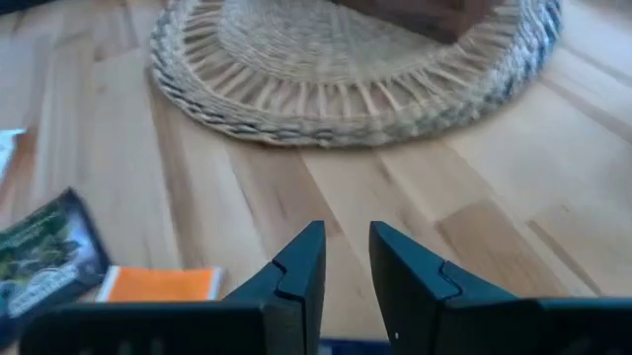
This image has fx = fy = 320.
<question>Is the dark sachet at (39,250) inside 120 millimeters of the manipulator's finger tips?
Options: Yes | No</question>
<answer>No</answer>
